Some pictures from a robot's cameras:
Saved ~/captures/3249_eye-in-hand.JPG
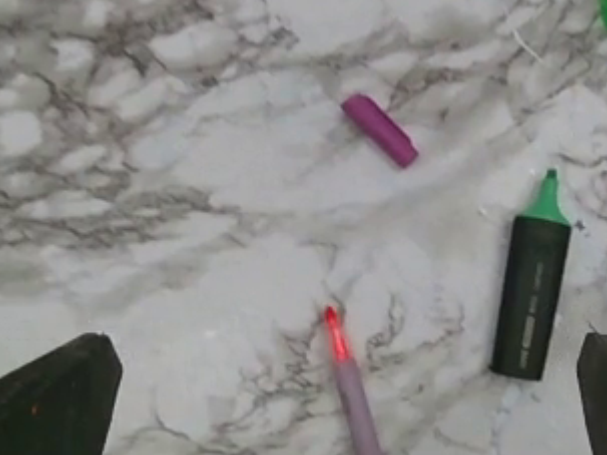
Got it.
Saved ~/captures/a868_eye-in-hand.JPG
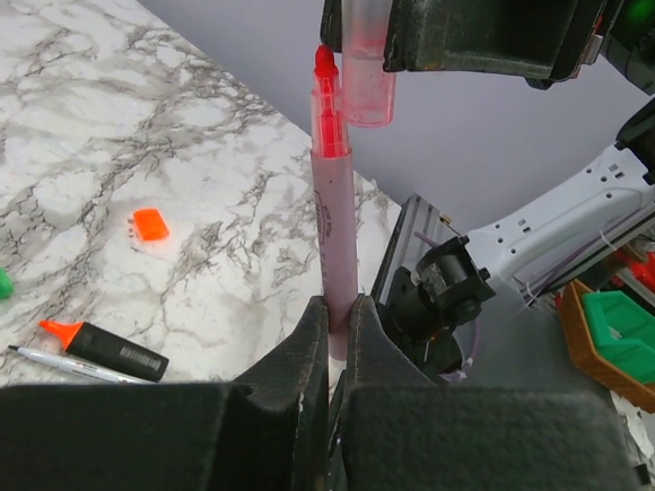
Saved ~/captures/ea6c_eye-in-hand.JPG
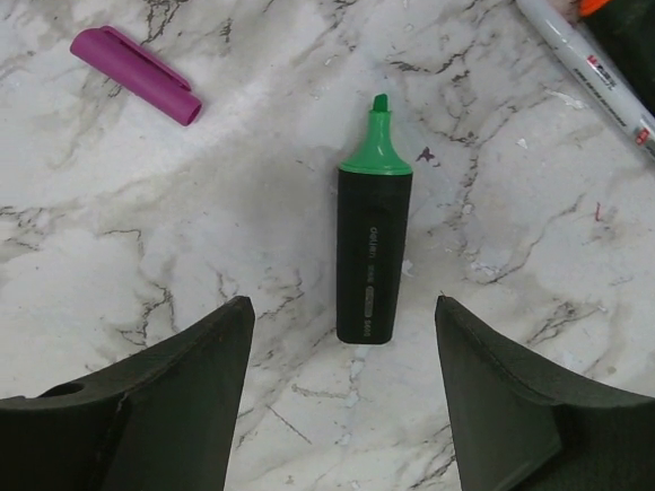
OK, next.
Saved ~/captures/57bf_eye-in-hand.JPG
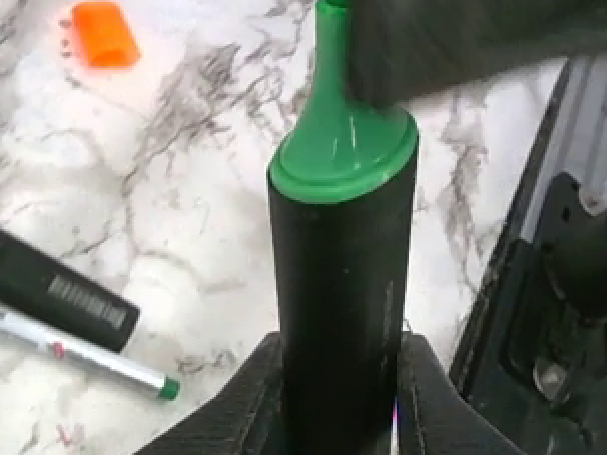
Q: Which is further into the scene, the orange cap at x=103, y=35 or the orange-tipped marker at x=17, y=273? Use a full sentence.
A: From the camera's viewpoint, the farther of the orange cap at x=103, y=35 and the orange-tipped marker at x=17, y=273 is the orange cap.
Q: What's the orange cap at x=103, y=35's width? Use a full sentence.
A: The width across the orange cap at x=103, y=35 works out to 2.8 centimetres.
